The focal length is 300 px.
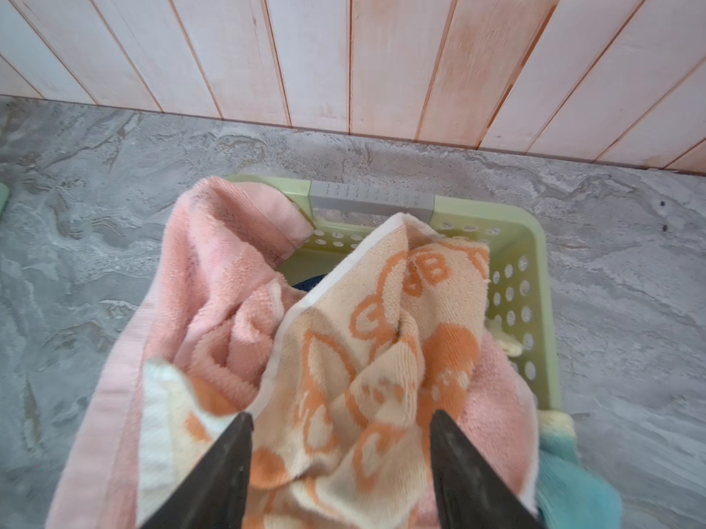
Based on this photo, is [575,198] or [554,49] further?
[575,198]

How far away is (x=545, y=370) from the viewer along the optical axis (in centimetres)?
16.3

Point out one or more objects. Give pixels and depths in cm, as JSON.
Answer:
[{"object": "orange rabbit towel", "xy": [377, 320], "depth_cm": 14.1}]

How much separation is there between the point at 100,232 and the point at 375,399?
295 mm

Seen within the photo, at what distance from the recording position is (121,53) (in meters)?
0.26

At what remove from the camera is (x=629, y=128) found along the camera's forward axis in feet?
0.90

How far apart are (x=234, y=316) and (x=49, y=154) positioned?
0.32 meters

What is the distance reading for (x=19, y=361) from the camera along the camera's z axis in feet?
0.77

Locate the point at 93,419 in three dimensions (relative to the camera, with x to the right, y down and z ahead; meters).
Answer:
(-0.126, 0.070, 0.140)

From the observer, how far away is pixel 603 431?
225 mm

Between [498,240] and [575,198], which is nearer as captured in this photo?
[498,240]

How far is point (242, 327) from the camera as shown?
0.465 ft

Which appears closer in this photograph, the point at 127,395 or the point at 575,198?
the point at 127,395

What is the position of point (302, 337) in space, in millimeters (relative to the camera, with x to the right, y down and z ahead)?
(-25, 32, 142)

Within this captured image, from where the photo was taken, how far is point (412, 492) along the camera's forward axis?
0.374 ft

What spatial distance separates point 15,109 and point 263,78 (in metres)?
0.29

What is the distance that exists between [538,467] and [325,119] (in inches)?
11.90

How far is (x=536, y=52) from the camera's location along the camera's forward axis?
22.6cm
